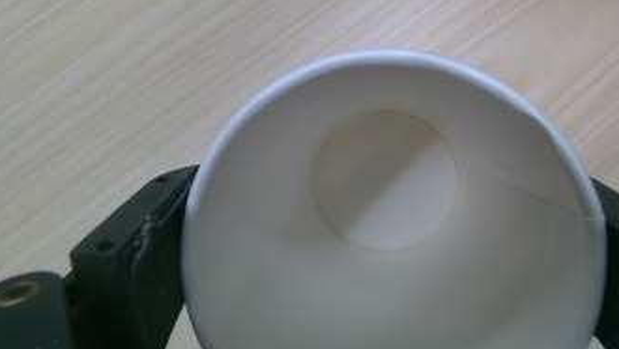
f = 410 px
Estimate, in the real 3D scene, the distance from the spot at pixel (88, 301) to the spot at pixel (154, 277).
~1.0 centimeters.

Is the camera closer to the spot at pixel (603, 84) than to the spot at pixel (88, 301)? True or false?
False.

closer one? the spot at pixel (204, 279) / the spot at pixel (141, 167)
The spot at pixel (204, 279).

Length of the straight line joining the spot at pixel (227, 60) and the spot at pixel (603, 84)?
~16.6 centimeters.

